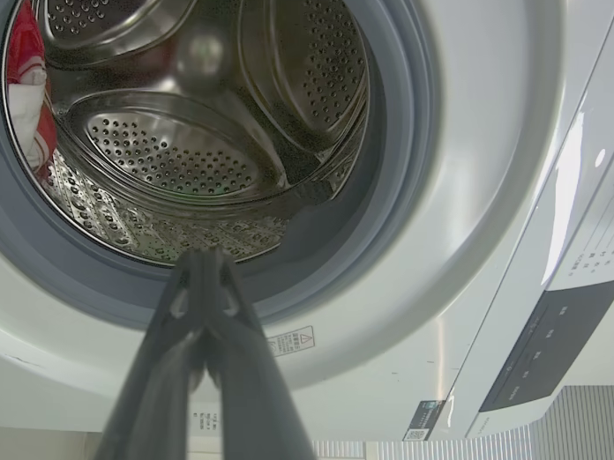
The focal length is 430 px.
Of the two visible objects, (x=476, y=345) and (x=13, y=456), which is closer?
(x=476, y=345)

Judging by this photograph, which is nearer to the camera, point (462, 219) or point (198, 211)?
point (462, 219)

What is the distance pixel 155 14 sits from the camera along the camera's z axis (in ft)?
1.864

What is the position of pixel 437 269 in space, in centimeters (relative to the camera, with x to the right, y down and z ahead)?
(10.0, 3.1, 37.6)

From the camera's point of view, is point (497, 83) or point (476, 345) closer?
point (497, 83)

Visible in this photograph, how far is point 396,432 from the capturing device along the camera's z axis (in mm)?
467

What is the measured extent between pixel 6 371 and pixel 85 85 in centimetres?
43.3

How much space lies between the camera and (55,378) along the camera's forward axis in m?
0.370

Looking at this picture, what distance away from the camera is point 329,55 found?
63.1 cm

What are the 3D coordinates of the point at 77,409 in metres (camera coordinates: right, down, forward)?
(-0.226, 0.180, 0.397)

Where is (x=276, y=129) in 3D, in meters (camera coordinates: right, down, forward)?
(-0.049, -0.158, 0.689)

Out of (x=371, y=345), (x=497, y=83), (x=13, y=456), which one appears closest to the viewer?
(x=497, y=83)

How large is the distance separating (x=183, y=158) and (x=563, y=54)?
53.6cm

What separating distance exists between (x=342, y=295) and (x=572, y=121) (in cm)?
19.8

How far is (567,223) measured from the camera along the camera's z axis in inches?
14.12

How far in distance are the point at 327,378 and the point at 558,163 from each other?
24.7cm

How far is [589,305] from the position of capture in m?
0.419

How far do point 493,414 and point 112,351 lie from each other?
1.256 feet

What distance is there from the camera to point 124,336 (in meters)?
0.382

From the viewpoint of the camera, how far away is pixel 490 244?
352 mm

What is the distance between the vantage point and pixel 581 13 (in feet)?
0.908

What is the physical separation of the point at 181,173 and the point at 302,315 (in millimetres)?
415

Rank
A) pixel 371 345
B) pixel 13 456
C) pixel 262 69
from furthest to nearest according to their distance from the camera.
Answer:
pixel 13 456
pixel 262 69
pixel 371 345
